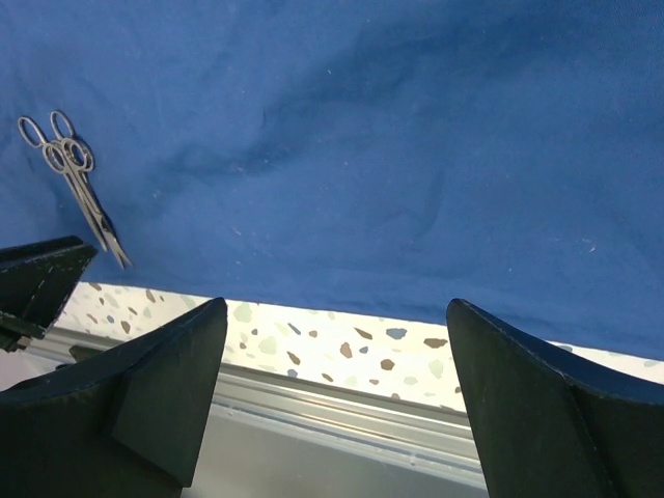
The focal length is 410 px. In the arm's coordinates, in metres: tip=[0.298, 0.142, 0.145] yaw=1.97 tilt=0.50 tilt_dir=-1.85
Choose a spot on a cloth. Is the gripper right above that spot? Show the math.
Cloth: at (384, 158)
Going straight down, the gripper lands at: (420, 182)
Error right in the image: about -0.022 m
Error up in the image: about 0.012 m
Image right, in the arm's axes = (cos(yaw), sin(yaw)) = (cos(1.97), sin(1.97)) = (-0.389, 0.921)
Image up, in the arm's axes = (-sin(yaw), cos(yaw)) = (-0.921, -0.389)
Move = error right * image right + error up * image up = -0.022 * (-0.389, 0.921) + 0.012 * (-0.921, -0.389) = (-0.002, -0.025) m
Target = tip + move = (0.298, 0.142) + (-0.002, -0.025) = (0.296, 0.117) m
Distance to move = sqrt((-0.002)^2 + (-0.025)^2) = 0.025 m
Lined up (within 0.02 m)? 0.025 >= 0.02, so no
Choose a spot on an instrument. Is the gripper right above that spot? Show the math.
Instrument: at (67, 156)
Going straight down, the gripper lands at: (420, 182)
Error right in the image: about -0.314 m
Error up in the image: about -0.023 m (measured in the arm's xy plane; from this camera angle, the point appears above the landing spot)
Image right, in the arm's axes = (cos(yaw), sin(yaw)) = (cos(1.97), sin(1.97)) = (-0.389, 0.921)
Image up, in the arm's axes = (-sin(yaw), cos(yaw)) = (-0.921, -0.389)
Move = error right * image right + error up * image up = -0.314 * (-0.389, 0.921) + (-0.023) * (-0.921, -0.389) = (0.143, -0.280) m
Target = tip + move = (0.298, 0.142) + (0.143, -0.280) = (0.441, -0.138) m
Distance to move = sqrt(0.143^2 + (-0.280)^2) = 0.314 m
Lined up (within 0.02 m)? 0.314 >= 0.02, so no
